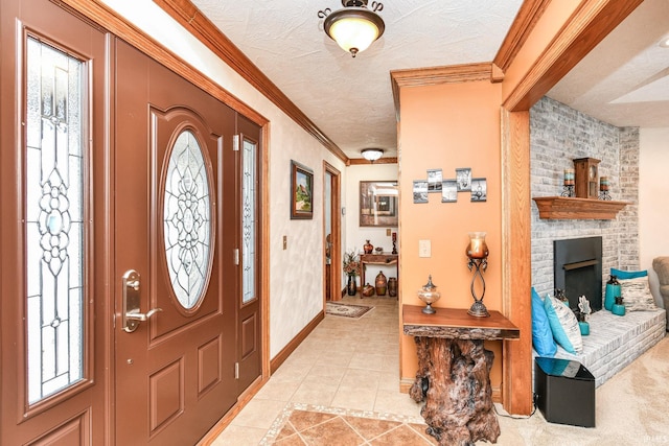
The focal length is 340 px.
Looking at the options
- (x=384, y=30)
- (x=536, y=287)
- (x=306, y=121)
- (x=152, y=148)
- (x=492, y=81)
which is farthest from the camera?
(x=306, y=121)

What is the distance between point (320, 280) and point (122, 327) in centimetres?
324

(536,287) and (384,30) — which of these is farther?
(536,287)

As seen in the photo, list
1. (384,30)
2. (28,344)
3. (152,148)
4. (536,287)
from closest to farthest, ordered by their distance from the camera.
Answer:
(28,344), (152,148), (384,30), (536,287)

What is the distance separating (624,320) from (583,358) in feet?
4.22

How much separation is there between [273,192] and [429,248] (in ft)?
4.68

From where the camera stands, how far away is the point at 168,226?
1.76 m

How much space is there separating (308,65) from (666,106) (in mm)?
3724

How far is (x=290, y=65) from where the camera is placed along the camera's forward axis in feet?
8.25

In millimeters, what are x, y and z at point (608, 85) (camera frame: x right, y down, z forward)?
(2366, -1190, 2922)

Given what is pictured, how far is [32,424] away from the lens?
3.70 ft

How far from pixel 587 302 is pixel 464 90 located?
8.12ft

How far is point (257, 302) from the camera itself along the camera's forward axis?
2779 mm

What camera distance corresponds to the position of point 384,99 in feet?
10.6

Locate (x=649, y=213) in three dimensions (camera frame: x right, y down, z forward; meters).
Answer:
(3.97, -0.12, 4.27)

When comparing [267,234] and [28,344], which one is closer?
[28,344]

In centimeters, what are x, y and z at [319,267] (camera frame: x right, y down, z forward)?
(-20, 60, 453)

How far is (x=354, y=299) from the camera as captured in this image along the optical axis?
19.4ft

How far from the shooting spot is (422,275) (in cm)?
270

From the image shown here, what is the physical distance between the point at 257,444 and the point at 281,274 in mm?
1473

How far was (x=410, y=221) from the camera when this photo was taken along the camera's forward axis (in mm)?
2717

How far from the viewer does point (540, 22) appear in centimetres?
181

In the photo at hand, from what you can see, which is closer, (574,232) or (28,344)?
(28,344)
